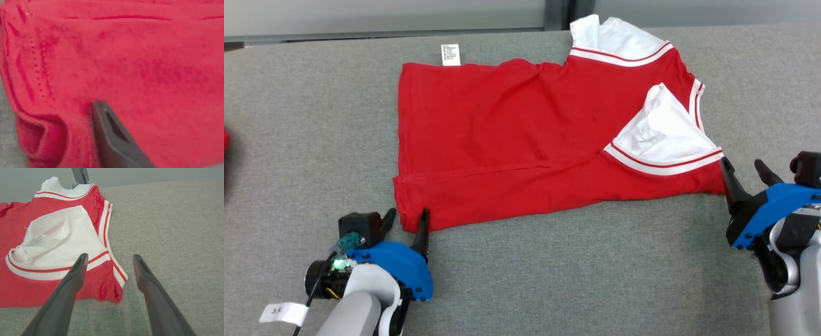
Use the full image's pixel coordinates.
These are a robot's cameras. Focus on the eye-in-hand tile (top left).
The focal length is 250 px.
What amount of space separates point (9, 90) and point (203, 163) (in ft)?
0.270

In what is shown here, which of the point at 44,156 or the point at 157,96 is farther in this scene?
the point at 157,96

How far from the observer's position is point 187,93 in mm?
119

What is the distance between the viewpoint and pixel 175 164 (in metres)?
0.104

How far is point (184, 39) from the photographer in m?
0.128

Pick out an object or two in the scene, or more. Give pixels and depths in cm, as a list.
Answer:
- garment (185, 67): 12.1 cm

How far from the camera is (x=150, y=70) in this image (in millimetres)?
116

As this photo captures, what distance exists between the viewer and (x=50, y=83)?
3.97 inches

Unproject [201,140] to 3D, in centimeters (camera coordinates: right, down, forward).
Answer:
(3.5, 2.3, 11.1)

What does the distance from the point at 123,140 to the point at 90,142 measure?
13mm

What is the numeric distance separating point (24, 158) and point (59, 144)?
1.4cm

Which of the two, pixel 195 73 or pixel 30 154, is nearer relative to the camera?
pixel 30 154

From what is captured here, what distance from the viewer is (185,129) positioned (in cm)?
11.0

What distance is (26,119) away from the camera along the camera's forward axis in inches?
3.45

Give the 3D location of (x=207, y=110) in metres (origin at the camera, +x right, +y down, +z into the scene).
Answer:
(0.039, 0.012, 0.118)

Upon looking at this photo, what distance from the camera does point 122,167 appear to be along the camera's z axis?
7.6cm

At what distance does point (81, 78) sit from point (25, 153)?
39 millimetres

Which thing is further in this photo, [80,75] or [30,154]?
[80,75]
